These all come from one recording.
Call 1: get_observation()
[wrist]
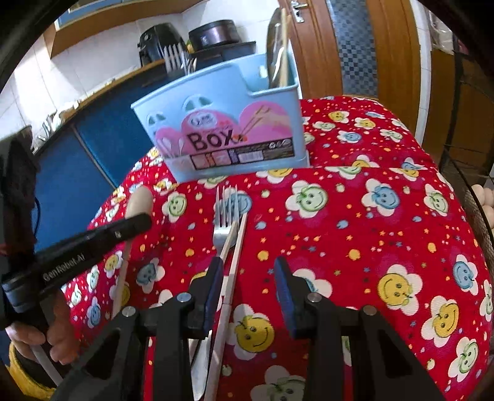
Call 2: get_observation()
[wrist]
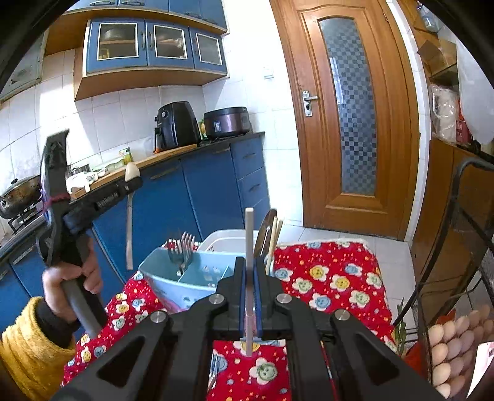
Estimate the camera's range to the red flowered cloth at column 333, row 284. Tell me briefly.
The camera is 31.7 cm from the red flowered cloth at column 333, row 284.
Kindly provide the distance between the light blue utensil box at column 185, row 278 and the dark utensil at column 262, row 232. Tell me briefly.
It comes to 13.8 cm.
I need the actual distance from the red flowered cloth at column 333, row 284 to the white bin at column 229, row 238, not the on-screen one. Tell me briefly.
Estimated: 23.9 cm.
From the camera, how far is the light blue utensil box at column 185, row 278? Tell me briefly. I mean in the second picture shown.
26.1 cm.
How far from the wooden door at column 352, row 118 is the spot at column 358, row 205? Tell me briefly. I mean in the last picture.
That's roughly 60.3 cm.
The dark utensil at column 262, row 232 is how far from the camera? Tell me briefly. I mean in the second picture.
It's about 22.1 cm away.
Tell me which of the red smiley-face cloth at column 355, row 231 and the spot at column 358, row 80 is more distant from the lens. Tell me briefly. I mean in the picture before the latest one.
The farther one is the spot at column 358, row 80.
